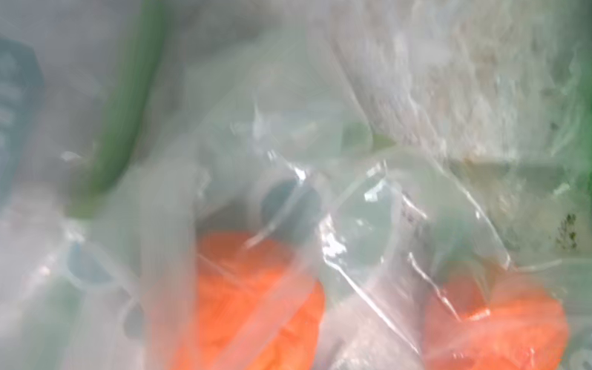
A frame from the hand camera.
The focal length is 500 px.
Between the surface at (252, 328) and the surface at (280, 44), the object deeper in the scene is the surface at (280, 44).
The range from the camera to the surface at (562, 236) is 27.3 cm.
From where the picture was taken, the surface at (136, 111) is about 21.6 cm away.
From where the picture was taken, the surface at (382, 292) is about 24.6 cm away.
